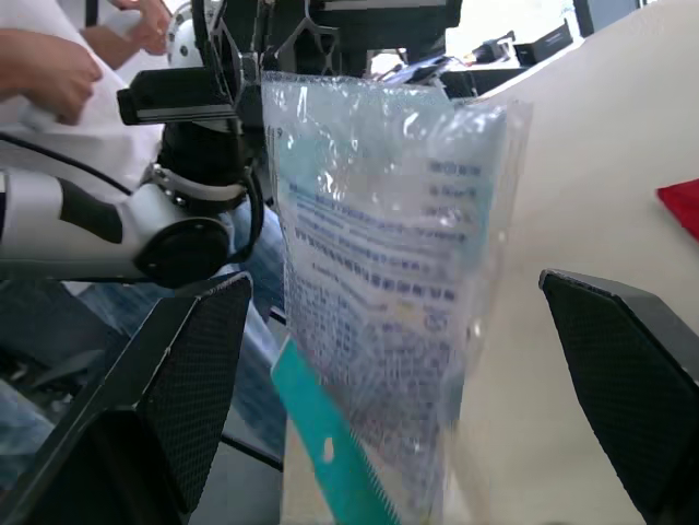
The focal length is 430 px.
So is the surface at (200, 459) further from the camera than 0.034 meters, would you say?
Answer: Yes
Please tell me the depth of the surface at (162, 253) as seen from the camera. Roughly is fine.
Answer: The z-distance from the camera to the surface at (162, 253) is 0.32 meters.
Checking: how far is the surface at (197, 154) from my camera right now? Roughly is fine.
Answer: Looking through the camera, the surface at (197, 154) is about 0.30 meters away.
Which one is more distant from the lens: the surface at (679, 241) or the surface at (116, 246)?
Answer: As for the surface at (679, 241) and the surface at (116, 246), the farther away is the surface at (116, 246).
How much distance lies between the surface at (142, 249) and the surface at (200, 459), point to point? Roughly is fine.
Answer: Going straight from the surface at (142, 249) to the surface at (200, 459) covers 0.28 meters.
